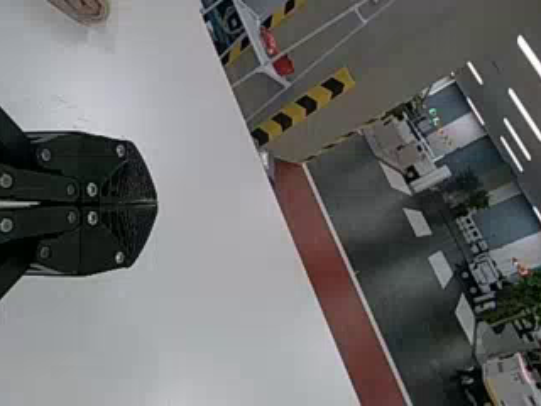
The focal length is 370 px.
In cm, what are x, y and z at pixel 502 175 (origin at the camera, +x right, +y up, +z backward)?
(621.4, 74.8, -959.4)

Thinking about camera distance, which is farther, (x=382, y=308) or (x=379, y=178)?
(x=379, y=178)

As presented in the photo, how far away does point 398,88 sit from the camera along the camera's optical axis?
7.938 feet

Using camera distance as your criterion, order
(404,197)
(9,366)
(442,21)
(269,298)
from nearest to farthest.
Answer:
(9,366) → (269,298) → (442,21) → (404,197)

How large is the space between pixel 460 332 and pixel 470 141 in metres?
6.19

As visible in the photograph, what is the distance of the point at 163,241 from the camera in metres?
0.34

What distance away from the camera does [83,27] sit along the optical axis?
1.232 feet

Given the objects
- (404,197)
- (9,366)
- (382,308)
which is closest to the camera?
(9,366)

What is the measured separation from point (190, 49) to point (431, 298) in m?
5.22

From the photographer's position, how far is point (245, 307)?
38.9cm

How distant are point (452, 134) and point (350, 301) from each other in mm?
8780

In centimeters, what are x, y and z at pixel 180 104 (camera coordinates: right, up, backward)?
(-11.2, 12.3, -45.7)

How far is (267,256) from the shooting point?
0.47 m

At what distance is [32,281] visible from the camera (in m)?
0.24

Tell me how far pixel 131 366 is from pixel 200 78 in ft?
1.31

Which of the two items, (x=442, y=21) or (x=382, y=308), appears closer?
(x=442, y=21)

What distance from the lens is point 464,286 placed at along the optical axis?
788.7 centimetres

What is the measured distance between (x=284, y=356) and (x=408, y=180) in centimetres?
893.7

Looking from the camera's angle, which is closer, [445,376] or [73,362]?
[73,362]

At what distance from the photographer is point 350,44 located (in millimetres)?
2062

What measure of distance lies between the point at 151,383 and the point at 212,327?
8.1 cm

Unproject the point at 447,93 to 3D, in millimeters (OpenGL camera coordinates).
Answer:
(4540, 2805, -9263)

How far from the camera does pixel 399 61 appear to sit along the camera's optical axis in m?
2.10
